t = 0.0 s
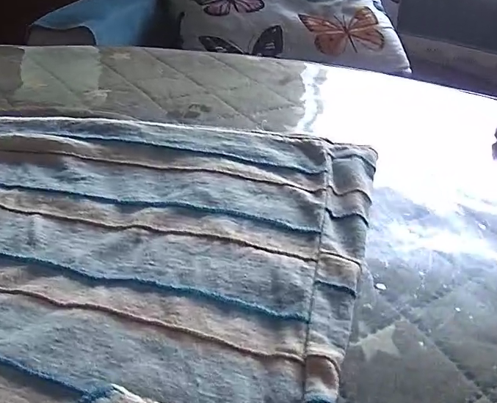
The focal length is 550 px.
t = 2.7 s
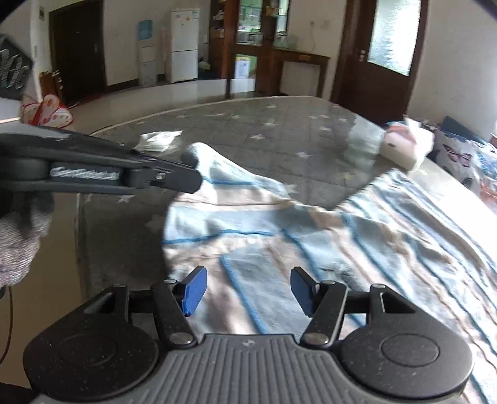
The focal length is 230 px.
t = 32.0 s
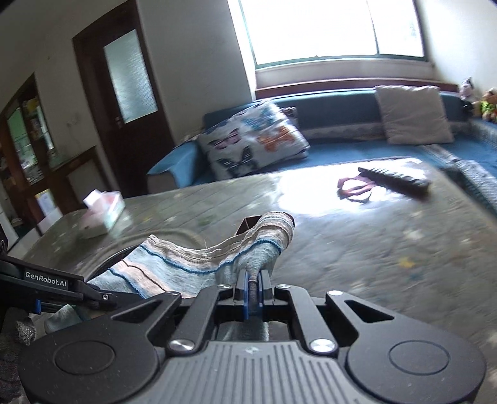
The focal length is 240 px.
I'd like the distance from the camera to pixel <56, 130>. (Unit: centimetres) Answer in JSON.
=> {"answer_cm": 209.1}
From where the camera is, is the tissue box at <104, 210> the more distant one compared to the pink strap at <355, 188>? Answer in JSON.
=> {"answer": true}
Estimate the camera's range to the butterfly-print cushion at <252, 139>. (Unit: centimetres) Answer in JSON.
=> {"answer_cm": 147.7}
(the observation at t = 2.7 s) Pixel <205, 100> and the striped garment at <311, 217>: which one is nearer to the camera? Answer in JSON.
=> {"answer": "striped garment at <311, 217>"}
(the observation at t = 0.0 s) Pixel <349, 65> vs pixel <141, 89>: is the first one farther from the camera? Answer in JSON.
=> {"answer": true}
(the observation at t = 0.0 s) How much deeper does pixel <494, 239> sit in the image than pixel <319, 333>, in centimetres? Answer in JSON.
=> {"answer_cm": 8.8}
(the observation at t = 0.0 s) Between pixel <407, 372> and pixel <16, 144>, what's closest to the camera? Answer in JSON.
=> {"answer": "pixel <407, 372>"}
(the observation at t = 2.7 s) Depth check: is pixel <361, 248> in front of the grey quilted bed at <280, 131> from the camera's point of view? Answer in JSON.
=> {"answer": true}
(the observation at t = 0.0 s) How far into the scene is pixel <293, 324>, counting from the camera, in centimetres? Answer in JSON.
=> {"answer_cm": 21.7}
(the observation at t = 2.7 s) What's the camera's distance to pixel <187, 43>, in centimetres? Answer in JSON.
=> {"answer_cm": 306.6}
